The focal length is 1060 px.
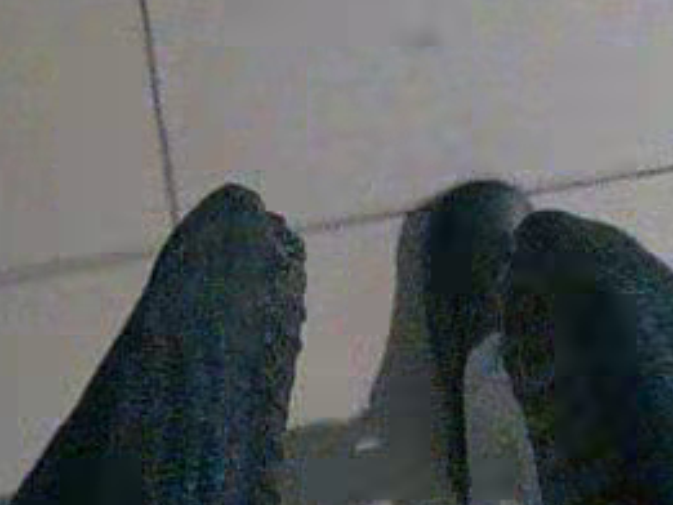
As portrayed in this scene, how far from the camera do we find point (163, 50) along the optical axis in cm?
61.9

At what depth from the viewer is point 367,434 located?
24.43 inches

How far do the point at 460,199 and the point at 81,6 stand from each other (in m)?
0.256

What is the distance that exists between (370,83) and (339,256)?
105 mm

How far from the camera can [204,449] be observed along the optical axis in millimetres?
70

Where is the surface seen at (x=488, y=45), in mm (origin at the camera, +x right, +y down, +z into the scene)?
(89, -122, 609)

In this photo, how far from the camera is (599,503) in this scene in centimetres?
7.6

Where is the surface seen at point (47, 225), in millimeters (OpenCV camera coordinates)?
(-176, -16, 626)

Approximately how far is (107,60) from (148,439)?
1.898ft

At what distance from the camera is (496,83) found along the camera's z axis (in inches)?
24.00

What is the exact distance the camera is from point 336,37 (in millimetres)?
615

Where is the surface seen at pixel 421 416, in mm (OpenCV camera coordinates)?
(49, 96, 616)

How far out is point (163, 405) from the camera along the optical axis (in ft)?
0.233

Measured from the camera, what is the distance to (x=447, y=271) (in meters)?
0.583

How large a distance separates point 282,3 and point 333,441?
263 mm

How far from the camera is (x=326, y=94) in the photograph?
61.7 centimetres

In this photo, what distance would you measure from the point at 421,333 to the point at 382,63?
16.2 cm

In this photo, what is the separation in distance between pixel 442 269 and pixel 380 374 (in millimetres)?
78

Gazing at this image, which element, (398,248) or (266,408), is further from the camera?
(398,248)

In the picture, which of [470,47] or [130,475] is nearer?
[130,475]

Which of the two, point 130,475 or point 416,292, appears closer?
point 130,475
